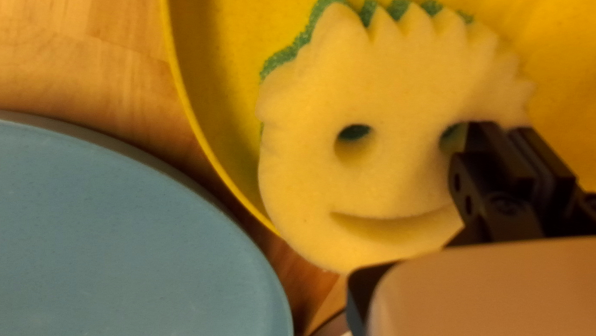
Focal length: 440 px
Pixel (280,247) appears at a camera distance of 22.1 cm.
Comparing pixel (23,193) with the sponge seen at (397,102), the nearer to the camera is the sponge seen at (397,102).
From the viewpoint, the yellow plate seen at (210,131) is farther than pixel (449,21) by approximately 2.4 cm.
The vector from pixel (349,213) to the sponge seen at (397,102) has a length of 4.4 cm.
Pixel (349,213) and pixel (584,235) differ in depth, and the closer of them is pixel (584,235).
